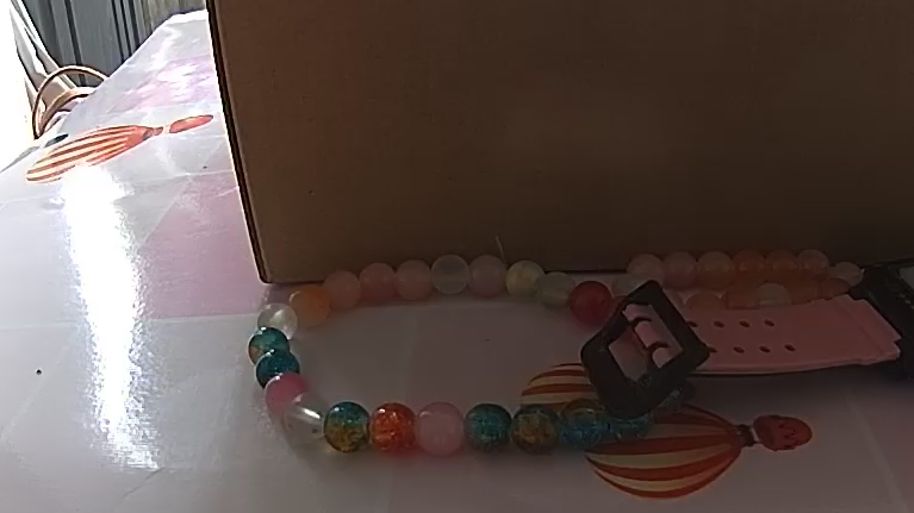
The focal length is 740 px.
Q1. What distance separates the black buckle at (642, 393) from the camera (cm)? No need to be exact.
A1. roughly 17 cm

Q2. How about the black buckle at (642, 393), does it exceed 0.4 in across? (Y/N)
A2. Y

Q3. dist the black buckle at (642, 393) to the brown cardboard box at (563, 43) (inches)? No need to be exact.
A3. roughly 4 in

